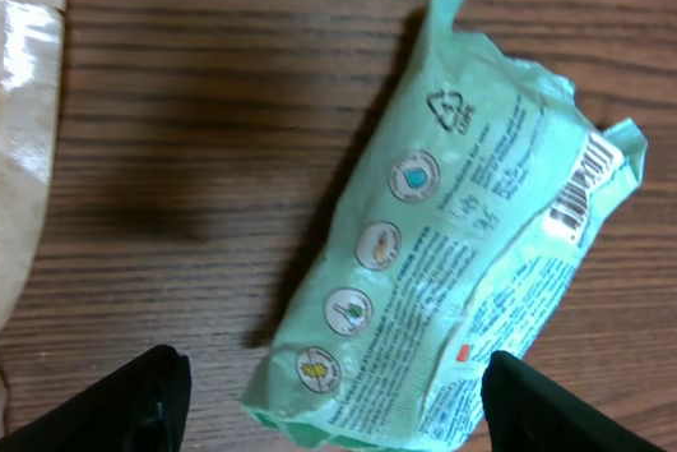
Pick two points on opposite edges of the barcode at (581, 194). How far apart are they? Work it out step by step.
Physical span ≈ 2.8 cm
Edge pixels: (560, 236), (608, 143)
Span in pixels = √((608 − 560)² + (236 − 143)²) = 105 px
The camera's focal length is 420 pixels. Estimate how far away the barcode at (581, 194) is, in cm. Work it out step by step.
Distance from the camera = focal length × physical span / span in pixels = 420 × 2.8 / 105 = 11.2 cm
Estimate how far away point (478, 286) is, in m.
0.11
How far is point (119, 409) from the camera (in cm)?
7.1
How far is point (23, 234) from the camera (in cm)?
10.8
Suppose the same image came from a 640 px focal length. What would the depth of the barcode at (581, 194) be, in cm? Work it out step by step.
Distance from the camera = focal length × physical span / span in pixels = 640 × 2.8 / 105 = 17.1 cm
